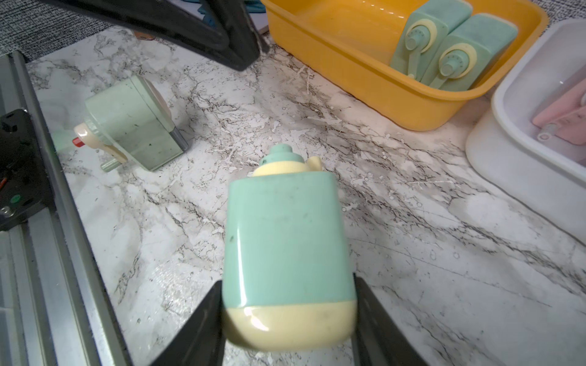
Question: distance camera the surface at (171, 346)
No need to be exact.
Answer: 6cm

Question: Work out how far the surface at (278, 290) is from the camera's viewpoint. No need to be exact.
Answer: 7cm

Question: Tell me how far into the scene the surface at (41, 343) sits, measured from the camera. No need to be exact.
Answer: 19cm

Question: Say which is more distant from the camera: the surface at (306, 348) or the surface at (521, 314).
Answer: the surface at (521, 314)

Question: With the surface at (239, 322) as zero, what's the depth of the surface at (139, 166)? No need to be exact.
Answer: 21cm

